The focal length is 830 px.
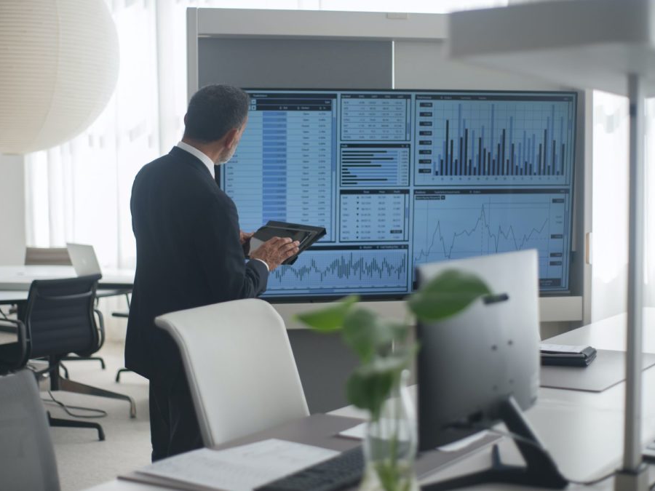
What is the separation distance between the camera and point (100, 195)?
6820mm

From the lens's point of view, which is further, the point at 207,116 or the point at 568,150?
the point at 568,150

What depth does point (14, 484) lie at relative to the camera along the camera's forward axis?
1.52 meters

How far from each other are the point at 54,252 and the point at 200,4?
2150mm

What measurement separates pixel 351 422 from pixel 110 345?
17.4 feet

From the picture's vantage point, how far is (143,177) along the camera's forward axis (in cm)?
262

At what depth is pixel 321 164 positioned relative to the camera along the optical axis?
3488 mm

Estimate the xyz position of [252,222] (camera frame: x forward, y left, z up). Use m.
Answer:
(3.49, 0.32, 0.10)

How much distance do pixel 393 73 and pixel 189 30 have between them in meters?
0.88

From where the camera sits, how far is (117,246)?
673 cm

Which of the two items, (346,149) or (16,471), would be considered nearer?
(16,471)

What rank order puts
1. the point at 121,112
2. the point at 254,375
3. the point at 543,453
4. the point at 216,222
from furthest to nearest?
the point at 121,112 → the point at 216,222 → the point at 254,375 → the point at 543,453

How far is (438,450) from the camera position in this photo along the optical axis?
1.64m

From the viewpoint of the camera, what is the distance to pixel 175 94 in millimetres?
6455

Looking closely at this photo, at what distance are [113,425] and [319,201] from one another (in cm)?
195

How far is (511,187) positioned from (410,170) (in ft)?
1.48

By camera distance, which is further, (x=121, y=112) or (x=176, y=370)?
(x=121, y=112)

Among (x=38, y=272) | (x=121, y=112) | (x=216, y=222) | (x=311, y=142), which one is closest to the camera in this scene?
(x=216, y=222)

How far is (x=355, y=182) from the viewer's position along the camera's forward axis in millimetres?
3498

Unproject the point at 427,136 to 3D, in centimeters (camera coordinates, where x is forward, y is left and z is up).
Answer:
(352, -43, 47)

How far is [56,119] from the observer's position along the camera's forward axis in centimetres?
461

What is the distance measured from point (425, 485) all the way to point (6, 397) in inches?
31.0

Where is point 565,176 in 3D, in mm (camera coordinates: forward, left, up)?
(3620, -1048, 304)
